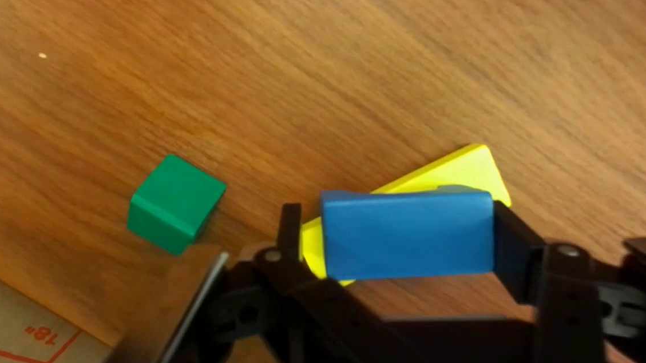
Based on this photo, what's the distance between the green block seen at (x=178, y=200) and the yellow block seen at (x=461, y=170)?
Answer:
roughly 12.0 centimeters
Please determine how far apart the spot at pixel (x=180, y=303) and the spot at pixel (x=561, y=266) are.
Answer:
roughly 9.9 centimeters
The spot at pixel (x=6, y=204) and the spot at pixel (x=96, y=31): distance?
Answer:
roughly 8.9 centimeters
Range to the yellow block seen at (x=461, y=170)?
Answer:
roughly 17.8 centimeters
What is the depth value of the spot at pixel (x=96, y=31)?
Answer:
roughly 18.5 centimeters
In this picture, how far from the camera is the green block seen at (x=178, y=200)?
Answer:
roughly 17.6 centimeters
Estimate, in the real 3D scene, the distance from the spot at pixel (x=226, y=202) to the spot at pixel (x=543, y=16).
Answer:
roughly 16.7 centimeters
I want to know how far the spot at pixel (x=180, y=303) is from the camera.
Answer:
roughly 9.7 centimeters
